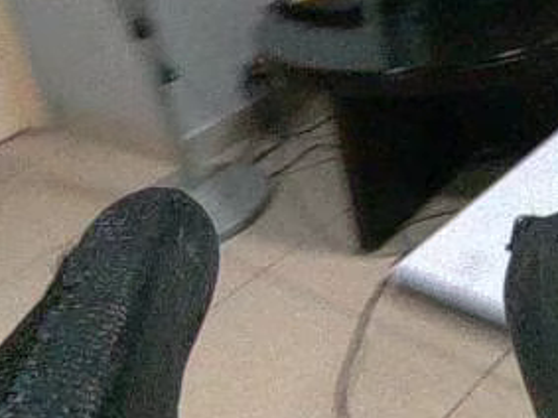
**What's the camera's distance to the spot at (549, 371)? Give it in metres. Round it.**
0.09 m

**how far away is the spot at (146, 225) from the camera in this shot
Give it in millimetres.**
84 mm

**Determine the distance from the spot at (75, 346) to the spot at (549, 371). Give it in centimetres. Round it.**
5 cm

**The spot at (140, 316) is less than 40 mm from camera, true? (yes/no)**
No

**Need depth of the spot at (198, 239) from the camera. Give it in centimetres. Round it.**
9 cm

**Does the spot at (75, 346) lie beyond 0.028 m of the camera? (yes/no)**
Yes

